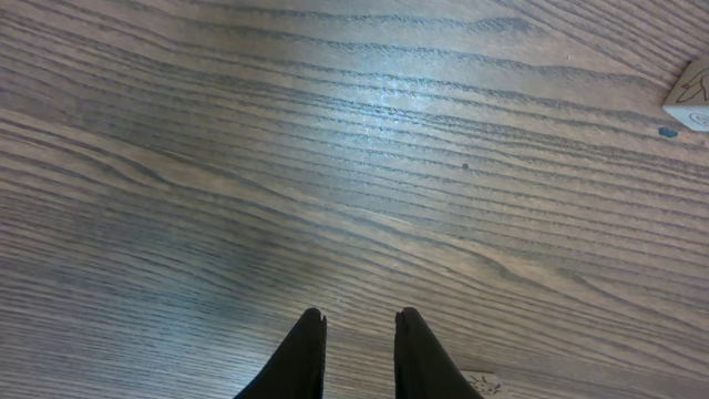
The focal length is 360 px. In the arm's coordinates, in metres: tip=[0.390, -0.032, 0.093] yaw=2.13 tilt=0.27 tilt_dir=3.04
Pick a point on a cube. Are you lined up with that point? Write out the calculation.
Cube: pixel (685, 105)
Spot straight below the gripper: (323, 218)
Error right in the image ≈ 0.197 m
Error up in the image ≈ 0.061 m
Image right, in the arm's axes = (cos(yaw), sin(yaw)) = (cos(2.13), sin(2.13)) = (-0.531, 0.848)
Image up, in the arm's axes = (-sin(yaw), cos(yaw)) = (-0.848, -0.531)
Move = error right × image right + error up × image up = 0.197 × (-0.531, 0.848) + 0.061 × (-0.848, -0.531) = (-0.156, 0.135) m
Goal = tip + move = (0.390, -0.032) + (-0.156, 0.135) = (0.234, 0.103) m
Distance to move = √((-0.156)² + 0.135²) = 0.206 m
Lined up (within 0.02 m)? 0.206 ≥ 0.02, so no
